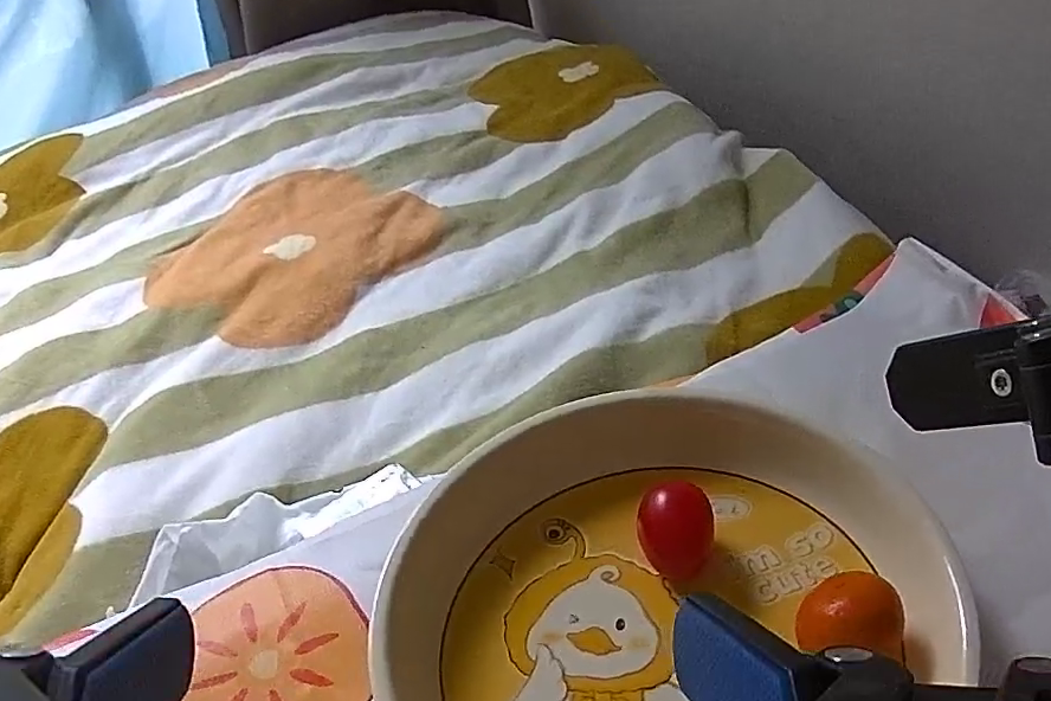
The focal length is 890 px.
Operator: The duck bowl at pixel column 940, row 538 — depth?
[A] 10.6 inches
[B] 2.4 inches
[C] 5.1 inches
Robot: [A]
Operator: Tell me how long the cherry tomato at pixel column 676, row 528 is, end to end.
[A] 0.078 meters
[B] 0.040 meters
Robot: [B]
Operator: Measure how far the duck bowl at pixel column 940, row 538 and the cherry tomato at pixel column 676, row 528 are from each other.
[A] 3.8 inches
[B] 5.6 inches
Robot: [A]
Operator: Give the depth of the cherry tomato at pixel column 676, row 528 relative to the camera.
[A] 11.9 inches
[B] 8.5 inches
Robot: [A]
